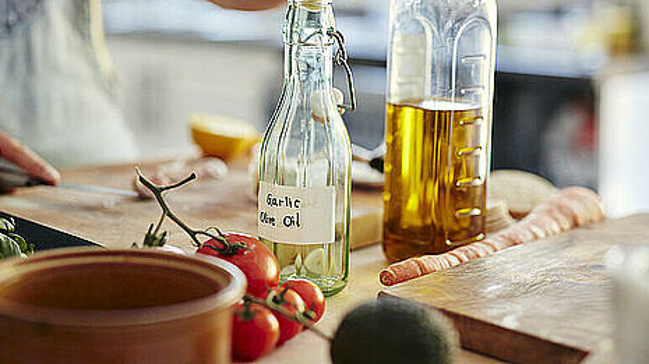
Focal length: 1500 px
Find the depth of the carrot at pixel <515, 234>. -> Depth: 44.3 in.
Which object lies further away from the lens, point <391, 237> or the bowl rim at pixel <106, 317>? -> Point <391, 237>, I'd say.
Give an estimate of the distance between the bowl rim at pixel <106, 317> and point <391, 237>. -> That's roughly 14.8 in.
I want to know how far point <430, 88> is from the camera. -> That's 43.9 in.
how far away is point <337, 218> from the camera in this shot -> Around 41.2 in.
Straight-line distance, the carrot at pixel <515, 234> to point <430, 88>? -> It comes to 5.0 in.
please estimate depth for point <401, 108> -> The depth is 43.8 in.
